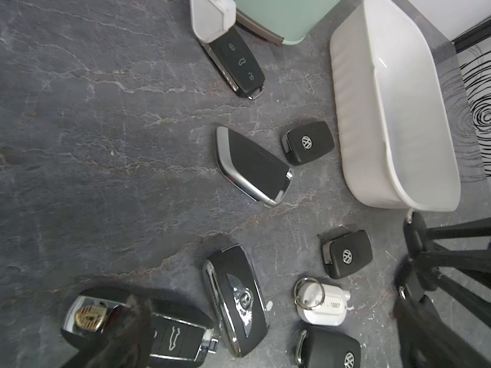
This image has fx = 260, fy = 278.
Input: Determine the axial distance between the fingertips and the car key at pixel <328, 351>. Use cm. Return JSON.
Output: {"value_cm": 5.8}
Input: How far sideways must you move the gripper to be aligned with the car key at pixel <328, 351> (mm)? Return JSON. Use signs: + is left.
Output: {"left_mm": -44}
